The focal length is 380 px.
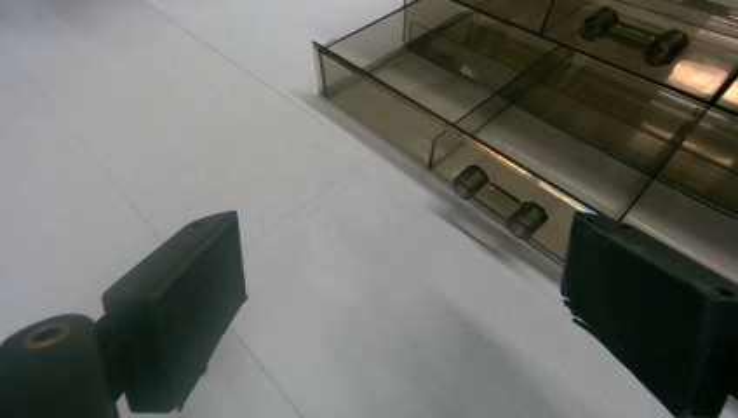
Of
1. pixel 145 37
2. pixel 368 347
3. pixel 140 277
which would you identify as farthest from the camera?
pixel 145 37

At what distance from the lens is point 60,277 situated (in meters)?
0.140

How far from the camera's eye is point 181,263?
69 mm

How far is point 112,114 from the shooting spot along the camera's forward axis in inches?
7.83

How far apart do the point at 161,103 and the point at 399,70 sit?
0.133m

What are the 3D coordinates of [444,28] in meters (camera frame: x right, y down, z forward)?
(0.047, -0.110, 0.230)

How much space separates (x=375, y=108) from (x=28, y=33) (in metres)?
0.251

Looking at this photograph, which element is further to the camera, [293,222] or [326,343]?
[293,222]

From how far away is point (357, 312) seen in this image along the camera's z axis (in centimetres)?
13.3

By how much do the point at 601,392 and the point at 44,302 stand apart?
0.191 m

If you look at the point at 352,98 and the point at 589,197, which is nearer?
the point at 589,197

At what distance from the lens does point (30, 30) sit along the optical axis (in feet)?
0.833

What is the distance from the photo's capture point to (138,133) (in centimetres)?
19.0

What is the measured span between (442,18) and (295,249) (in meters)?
0.168

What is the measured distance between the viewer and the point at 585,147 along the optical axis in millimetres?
180

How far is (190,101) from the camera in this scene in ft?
0.673

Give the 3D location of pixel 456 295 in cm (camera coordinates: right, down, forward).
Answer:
(3.2, 3.1, 13.7)

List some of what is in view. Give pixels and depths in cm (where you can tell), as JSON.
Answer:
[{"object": "dumbbell-shaped handle", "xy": [500, 201], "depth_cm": 14.3}, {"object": "smoky transparent drawer box", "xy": [557, 131]}]
